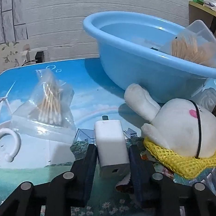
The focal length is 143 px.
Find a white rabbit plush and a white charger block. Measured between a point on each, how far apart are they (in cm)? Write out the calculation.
White rabbit plush: pixel (180, 128), depth ≈ 11.3 cm
White charger block: pixel (112, 147), depth ≈ 11.5 cm
Offset across the image ≈ 6.1 cm
Depth offset = 11.5 − 11.3 = 0.2 cm
Distance = √(offset across the image² + depth offset²) = √(6.1² + 0.2²) = 6.1 cm
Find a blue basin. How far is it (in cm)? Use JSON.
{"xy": [134, 72], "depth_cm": 16.6}
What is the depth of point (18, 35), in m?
0.554
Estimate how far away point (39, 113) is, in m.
0.150
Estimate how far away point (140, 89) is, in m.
0.151
